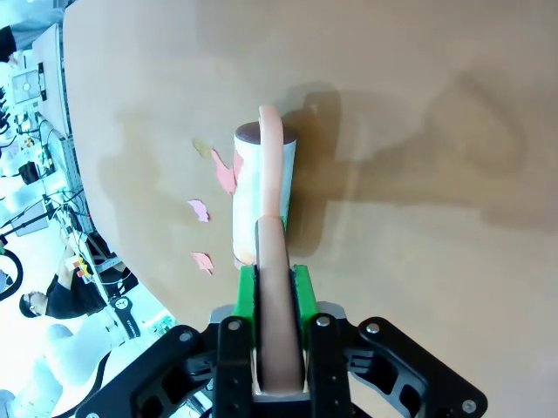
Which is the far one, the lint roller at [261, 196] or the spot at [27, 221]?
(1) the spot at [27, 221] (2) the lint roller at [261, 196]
1

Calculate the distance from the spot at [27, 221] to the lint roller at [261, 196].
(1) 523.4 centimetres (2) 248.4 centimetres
2

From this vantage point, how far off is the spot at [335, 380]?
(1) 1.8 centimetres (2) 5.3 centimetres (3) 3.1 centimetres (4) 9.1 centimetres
4

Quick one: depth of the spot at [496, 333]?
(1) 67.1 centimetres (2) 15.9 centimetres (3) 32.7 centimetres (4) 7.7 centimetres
2

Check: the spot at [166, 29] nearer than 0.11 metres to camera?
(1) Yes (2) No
2

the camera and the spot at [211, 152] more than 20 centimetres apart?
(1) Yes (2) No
1

